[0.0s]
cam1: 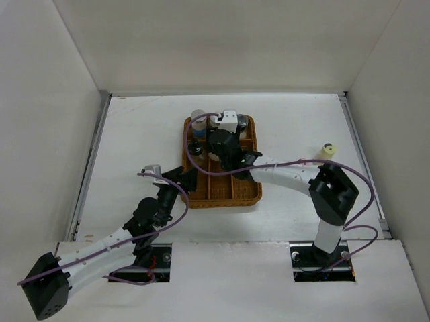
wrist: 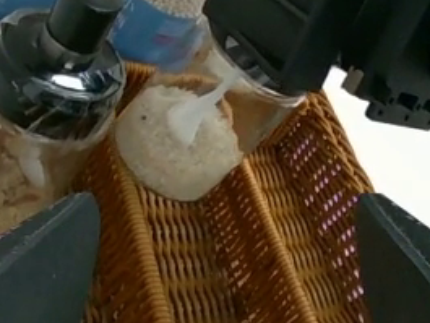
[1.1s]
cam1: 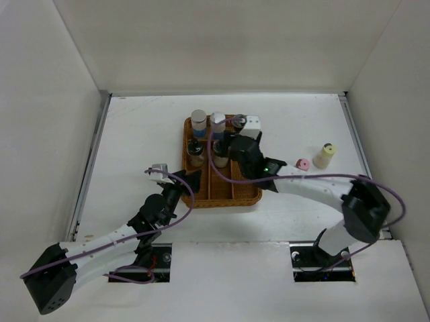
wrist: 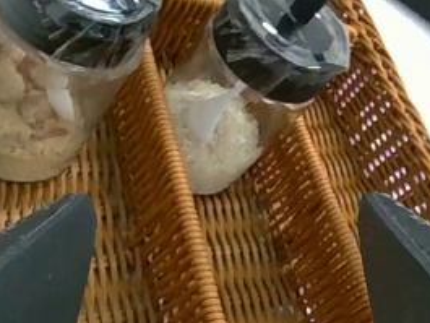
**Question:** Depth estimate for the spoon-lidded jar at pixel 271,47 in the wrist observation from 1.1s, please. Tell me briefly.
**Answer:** Approximately 266mm.

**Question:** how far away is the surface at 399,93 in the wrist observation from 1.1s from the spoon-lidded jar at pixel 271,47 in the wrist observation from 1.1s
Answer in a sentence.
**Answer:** I get 168mm.

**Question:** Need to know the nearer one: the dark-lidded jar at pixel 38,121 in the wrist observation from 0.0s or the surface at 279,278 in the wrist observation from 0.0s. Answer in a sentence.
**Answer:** The dark-lidded jar at pixel 38,121 in the wrist observation from 0.0s is closer to the camera.

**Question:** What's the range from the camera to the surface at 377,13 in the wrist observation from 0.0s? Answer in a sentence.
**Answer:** The depth is 225mm.

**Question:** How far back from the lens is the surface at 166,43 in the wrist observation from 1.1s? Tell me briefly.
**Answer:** About 378mm.

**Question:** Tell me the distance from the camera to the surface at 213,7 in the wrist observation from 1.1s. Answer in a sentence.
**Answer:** I'd estimate 362mm.

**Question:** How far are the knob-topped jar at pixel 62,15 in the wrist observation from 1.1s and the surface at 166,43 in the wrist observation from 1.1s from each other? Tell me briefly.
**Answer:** Looks like 161mm.

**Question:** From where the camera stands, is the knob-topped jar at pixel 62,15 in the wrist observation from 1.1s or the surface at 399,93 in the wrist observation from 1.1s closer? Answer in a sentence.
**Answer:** The knob-topped jar at pixel 62,15 in the wrist observation from 1.1s is closer to the camera.

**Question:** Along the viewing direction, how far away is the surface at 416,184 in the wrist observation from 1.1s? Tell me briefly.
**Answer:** About 385mm from the camera.

